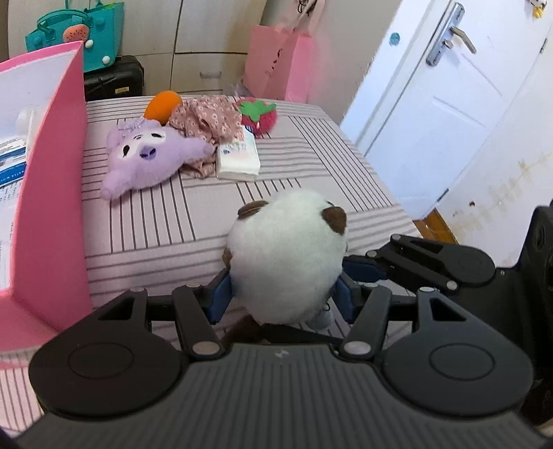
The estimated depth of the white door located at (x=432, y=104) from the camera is 0.660 m.
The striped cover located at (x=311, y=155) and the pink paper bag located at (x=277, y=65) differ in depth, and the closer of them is the striped cover.
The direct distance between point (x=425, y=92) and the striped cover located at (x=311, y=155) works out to 0.554 m.
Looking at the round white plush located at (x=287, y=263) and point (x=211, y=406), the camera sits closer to point (x=211, y=406).
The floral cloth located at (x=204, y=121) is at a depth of 0.229 m.
